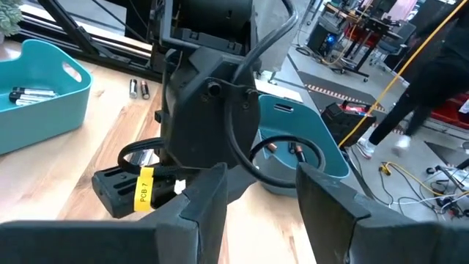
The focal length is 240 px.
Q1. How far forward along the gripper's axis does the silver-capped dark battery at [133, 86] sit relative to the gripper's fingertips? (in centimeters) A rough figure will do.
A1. roughly 38cm

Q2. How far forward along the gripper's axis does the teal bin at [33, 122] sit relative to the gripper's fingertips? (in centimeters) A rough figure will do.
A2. roughly 18cm

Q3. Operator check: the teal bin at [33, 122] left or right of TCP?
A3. left

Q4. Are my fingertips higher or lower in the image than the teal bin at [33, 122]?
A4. lower

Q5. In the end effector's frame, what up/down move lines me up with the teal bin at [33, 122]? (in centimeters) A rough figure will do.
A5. 3cm down

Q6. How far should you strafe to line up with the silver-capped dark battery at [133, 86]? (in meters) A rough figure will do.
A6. 0.22m left

